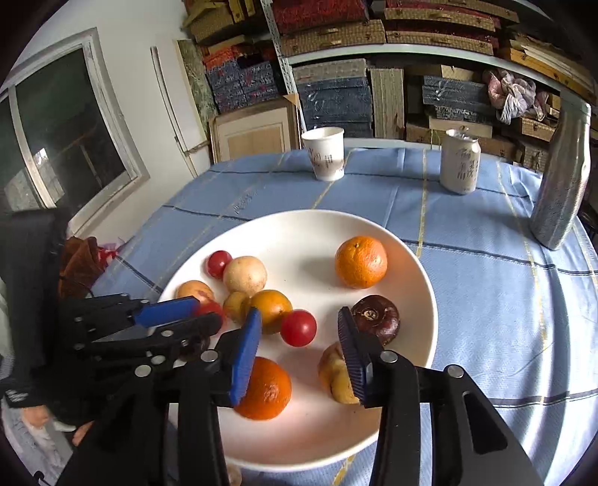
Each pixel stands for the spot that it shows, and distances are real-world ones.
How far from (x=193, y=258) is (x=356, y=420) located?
0.229 meters

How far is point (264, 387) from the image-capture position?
4.75 inches

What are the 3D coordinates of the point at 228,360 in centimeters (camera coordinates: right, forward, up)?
(-2.7, 7.7, -4.0)

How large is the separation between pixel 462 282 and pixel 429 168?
0.258 m

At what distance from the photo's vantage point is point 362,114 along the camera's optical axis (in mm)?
1007

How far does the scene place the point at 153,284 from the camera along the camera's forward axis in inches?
11.36

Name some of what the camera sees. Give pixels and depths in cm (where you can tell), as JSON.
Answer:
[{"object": "white plate", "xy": [299, 232], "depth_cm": 26.5}, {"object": "white can", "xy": [458, 160], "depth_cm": 25.1}, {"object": "grey bottle", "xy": [561, 175]}, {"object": "red tomato", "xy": [298, 328], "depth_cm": 14.6}, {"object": "paper cup", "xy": [324, 152], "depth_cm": 34.5}]

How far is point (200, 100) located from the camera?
3.881 feet

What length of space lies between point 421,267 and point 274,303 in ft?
0.401

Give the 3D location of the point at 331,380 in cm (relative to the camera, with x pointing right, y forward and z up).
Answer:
(1.8, 12.1, -7.4)

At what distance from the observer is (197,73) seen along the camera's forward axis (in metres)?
1.067

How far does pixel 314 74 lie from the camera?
931mm

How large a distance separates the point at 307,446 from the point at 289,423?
0.027m

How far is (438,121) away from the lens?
0.817 meters

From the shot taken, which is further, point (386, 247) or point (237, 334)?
point (386, 247)

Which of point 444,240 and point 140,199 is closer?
point 444,240

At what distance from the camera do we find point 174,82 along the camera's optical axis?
0.961 metres

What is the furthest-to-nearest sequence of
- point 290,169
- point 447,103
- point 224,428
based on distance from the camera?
point 447,103, point 290,169, point 224,428
